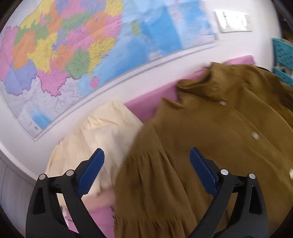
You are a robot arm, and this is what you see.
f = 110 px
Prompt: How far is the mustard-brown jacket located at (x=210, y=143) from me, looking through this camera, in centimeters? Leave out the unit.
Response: 17.5

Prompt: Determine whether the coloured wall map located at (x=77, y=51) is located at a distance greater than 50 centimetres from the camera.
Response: no

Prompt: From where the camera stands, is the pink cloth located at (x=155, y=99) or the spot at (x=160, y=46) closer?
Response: spot at (x=160, y=46)

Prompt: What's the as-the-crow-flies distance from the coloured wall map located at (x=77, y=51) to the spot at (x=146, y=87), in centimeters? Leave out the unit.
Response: 27.8

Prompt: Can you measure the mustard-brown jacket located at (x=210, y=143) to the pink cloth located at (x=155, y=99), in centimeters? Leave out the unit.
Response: 24.9

